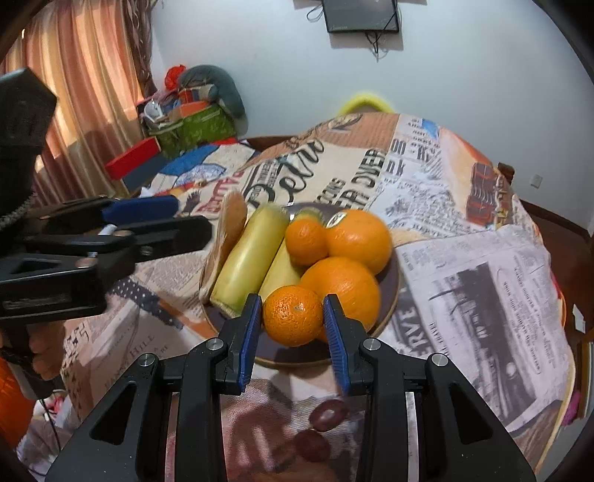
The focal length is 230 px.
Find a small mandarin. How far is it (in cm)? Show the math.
Location: (306, 241)
Edge pixels: (286, 248), (326, 233)
Span in the image = sqrt((326 - 286)^2 + (248 - 233)^2) = 43 px
Physical span: about 3.2 cm
Distance = focal length * physical span / span in the image = 230 * 3.2 / 43 = 17.1 cm
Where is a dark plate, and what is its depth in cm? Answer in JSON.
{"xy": [391, 289], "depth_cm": 18.2}
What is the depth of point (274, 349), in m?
0.165
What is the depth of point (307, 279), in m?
0.161
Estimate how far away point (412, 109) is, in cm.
101.1
